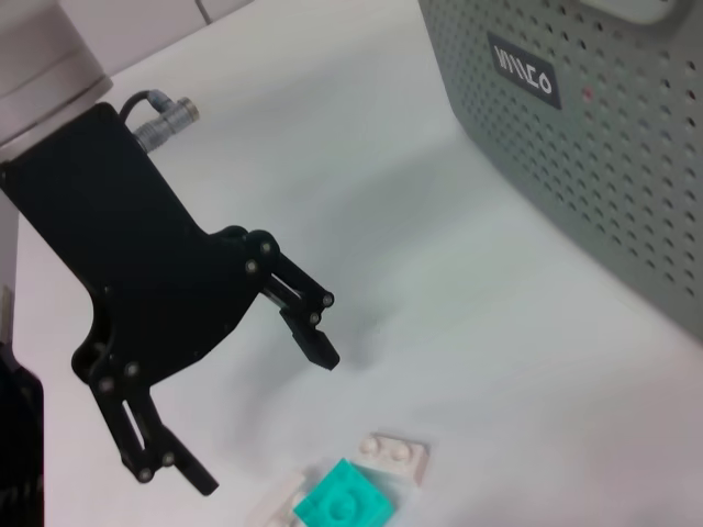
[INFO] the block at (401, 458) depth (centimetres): 29.5
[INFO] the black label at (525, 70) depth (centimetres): 29.0
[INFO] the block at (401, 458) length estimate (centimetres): 3.2
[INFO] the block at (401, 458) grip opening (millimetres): 15
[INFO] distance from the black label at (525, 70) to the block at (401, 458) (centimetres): 17.8
